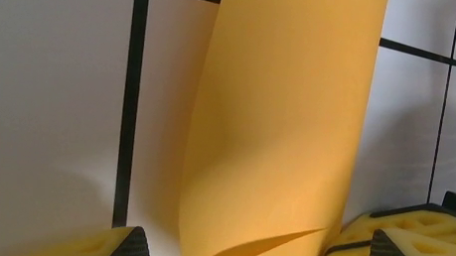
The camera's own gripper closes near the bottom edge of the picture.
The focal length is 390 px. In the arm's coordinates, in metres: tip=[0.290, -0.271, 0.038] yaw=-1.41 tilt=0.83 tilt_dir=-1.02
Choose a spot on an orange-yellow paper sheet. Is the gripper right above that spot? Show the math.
Orange-yellow paper sheet: at (285, 87)
Spot straight below the gripper: (198, 213)
Offset right in the image ≈ 0.032 m
Offset up in the image ≈ 0.032 m
Image right, in the arm's axes = (cos(yaw), sin(yaw)) = (cos(-1.41), sin(-1.41)) = (0.160, -0.987)
Image up, in the arm's axes = (-sin(yaw), cos(yaw)) = (0.987, 0.160)
Move = offset right × image right + offset up × image up = 0.032 × (0.160, -0.987) + 0.032 × (0.987, 0.160) = (0.037, -0.026) m
Goal = tip + move = (0.290, -0.271) + (0.037, -0.026) = (0.327, -0.297) m
Distance to move = √(0.037² + (-0.026)²) = 0.045 m
Lined up (within 0.02 m)? 0.045 ≥ 0.02, so no
